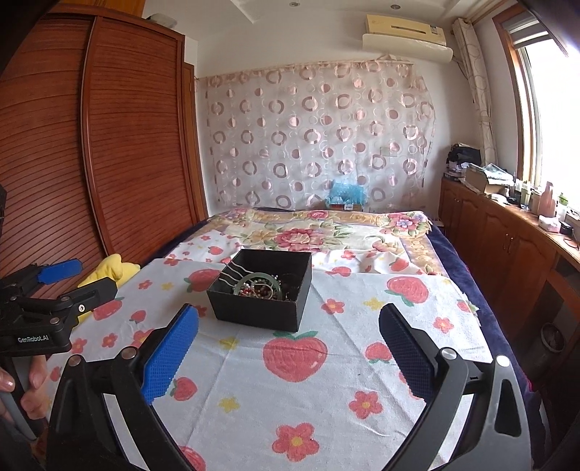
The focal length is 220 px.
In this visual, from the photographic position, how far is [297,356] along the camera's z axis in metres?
0.250

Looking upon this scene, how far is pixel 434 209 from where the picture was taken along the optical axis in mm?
1893

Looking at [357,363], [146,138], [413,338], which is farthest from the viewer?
[146,138]

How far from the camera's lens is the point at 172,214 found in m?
1.196

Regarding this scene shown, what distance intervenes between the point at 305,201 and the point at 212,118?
4.354ft

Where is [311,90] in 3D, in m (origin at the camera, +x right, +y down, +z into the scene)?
(0.207, -1.422, 1.698)

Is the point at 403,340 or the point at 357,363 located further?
the point at 357,363

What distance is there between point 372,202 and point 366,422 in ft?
6.843

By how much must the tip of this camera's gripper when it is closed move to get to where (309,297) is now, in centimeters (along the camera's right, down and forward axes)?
(3.2, 4.9, 22.1)

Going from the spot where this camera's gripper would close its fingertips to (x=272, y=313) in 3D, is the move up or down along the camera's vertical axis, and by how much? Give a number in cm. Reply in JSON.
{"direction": "down", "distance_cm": 5.2}

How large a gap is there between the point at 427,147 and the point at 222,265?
208.8 centimetres

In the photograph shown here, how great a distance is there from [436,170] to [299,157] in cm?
136.0

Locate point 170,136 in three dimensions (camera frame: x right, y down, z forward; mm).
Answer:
(-704, -641, 1085)

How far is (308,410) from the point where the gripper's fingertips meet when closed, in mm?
145

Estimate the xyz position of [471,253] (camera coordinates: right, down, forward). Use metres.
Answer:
(1.387, 0.070, 1.287)

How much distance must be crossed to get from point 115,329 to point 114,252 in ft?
2.334

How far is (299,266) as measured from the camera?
1.234ft

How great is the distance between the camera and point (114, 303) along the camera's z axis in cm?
34.0

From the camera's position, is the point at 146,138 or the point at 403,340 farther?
the point at 146,138

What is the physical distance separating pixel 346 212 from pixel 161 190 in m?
1.154

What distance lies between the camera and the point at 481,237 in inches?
45.24

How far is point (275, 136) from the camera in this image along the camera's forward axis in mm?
1962

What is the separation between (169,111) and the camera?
1017 mm

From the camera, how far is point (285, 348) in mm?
263

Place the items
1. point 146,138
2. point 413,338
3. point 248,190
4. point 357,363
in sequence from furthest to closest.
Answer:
point 248,190 > point 146,138 > point 357,363 > point 413,338

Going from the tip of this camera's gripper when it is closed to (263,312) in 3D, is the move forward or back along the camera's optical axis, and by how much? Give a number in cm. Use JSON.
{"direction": "forward", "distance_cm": 15.1}

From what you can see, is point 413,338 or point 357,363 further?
point 357,363
